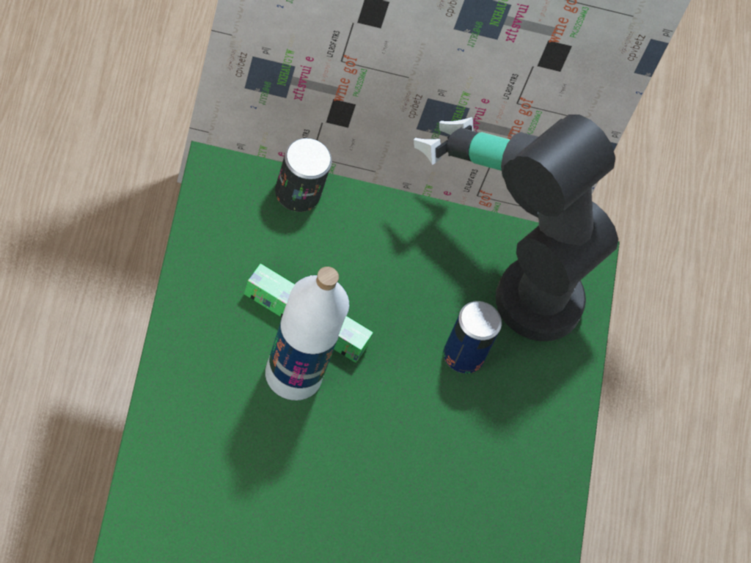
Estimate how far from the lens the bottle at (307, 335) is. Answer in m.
About 3.6 metres
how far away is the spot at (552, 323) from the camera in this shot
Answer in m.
About 3.9 metres
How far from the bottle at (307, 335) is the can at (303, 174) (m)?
About 0.3 metres
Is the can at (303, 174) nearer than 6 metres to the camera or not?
Yes
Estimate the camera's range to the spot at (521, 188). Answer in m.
About 3.7 metres
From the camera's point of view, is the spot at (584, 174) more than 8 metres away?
No
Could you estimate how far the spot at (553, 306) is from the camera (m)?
About 3.9 metres
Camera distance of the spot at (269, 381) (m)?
About 3.8 metres
